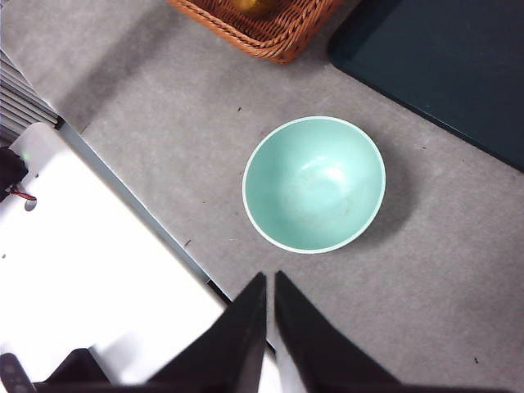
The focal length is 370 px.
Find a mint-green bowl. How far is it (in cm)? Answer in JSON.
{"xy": [313, 183], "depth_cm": 36.2}
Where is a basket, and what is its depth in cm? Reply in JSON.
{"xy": [277, 38], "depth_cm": 35.2}
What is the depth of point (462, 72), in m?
0.350
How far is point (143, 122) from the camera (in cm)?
45.6
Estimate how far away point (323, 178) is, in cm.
36.0
